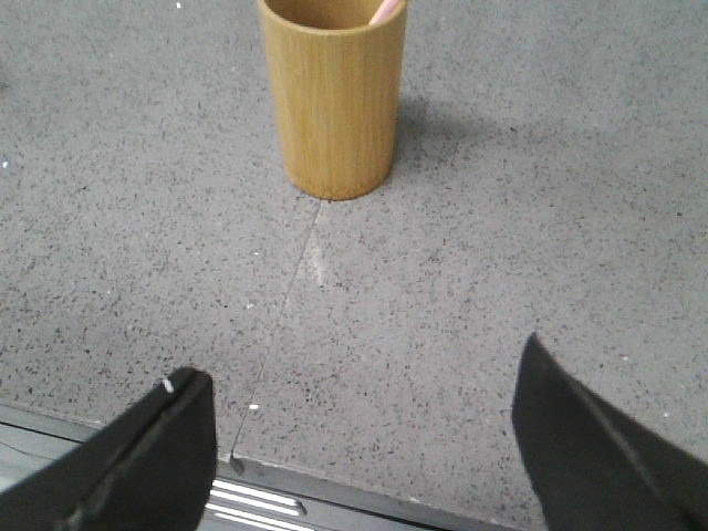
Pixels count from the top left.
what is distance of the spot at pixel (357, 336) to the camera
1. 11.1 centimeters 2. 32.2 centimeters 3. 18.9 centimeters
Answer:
2.
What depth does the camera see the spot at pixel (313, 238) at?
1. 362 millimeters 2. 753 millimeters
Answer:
1.
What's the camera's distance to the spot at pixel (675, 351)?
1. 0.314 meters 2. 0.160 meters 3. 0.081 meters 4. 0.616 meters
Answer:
1.
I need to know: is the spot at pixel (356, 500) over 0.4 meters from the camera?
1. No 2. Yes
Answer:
1.
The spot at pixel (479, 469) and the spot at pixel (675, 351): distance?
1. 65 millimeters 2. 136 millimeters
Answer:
2.
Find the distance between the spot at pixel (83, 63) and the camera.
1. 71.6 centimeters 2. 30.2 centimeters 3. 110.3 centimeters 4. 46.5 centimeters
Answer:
4.
